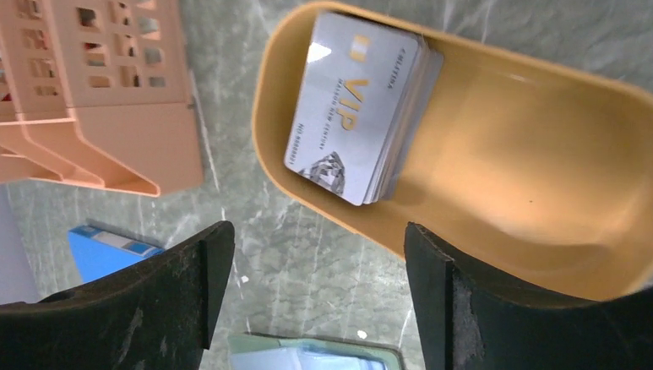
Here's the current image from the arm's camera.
(1) Where along the depth axis is the organiser at 95,95, counting from the camera?
Solution: Roughly 235mm.
(2) How far is the tray at 551,273 from me, looking through this camera?
Solution: Roughly 175mm.
(3) i need the depth for the card holder at 508,154
Solution: Roughly 179mm.
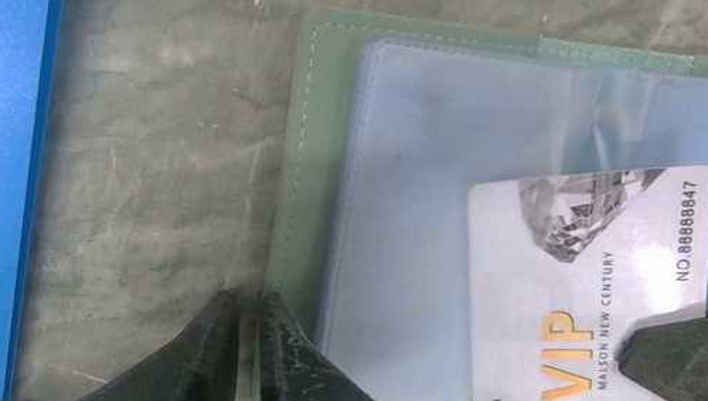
(4) Where along the depth axis is the point at 53,254, counting from the camera?
Solution: Roughly 131mm.
(5) How far is the point at 200,183 from me, looking through this camera?
Solution: Roughly 138mm.
(6) i need the depth for the pale credit card at 596,271
Solution: Roughly 159mm.
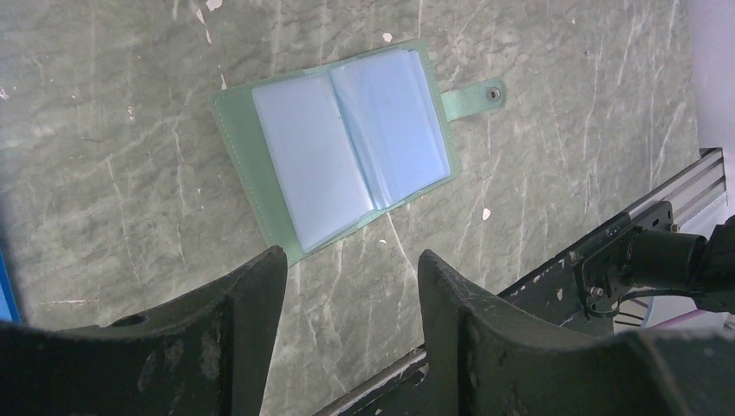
(7) Where along the depth axis is the card holder at 347,147, counting from the camera?
Solution: Roughly 227mm.
(8) How far is the point at 269,139 from me, looking through this camera?
Solution: Roughly 196mm.
(9) i need the depth for the point at 172,68
Solution: Roughly 194mm.
